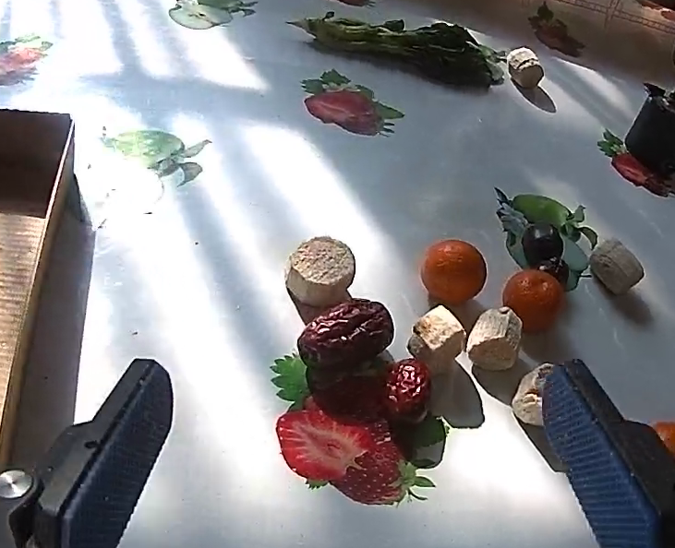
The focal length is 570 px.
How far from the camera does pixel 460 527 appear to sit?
213 millimetres

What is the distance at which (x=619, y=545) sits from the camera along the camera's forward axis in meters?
0.075

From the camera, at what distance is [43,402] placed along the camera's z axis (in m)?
0.210

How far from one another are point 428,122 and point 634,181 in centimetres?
18.8

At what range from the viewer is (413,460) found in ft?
0.756

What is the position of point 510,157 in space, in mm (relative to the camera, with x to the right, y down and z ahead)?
(130, -86, 407)

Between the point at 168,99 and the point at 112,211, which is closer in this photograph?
the point at 112,211

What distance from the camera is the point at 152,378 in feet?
0.357

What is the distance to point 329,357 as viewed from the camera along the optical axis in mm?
239

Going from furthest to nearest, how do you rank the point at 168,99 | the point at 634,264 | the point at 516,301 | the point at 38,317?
the point at 168,99, the point at 634,264, the point at 516,301, the point at 38,317

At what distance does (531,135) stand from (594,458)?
39.7 centimetres

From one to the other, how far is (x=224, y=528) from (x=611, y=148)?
0.440 m

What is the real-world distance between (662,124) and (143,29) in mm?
460

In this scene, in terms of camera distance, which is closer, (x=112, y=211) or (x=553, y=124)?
(x=112, y=211)

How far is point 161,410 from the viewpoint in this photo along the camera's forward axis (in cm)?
11.1

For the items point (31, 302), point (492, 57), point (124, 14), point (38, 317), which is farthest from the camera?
point (492, 57)

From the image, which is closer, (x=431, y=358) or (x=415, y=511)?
(x=415, y=511)

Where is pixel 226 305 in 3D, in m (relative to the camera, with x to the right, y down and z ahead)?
(-0.052, 0.016, 0.266)

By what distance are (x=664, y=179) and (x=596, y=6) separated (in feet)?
0.992

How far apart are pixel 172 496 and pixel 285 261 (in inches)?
5.33

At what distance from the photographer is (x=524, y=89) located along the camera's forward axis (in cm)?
49.9

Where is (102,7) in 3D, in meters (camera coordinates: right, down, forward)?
(-0.220, -0.239, 0.449)

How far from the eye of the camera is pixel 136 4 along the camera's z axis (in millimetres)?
464
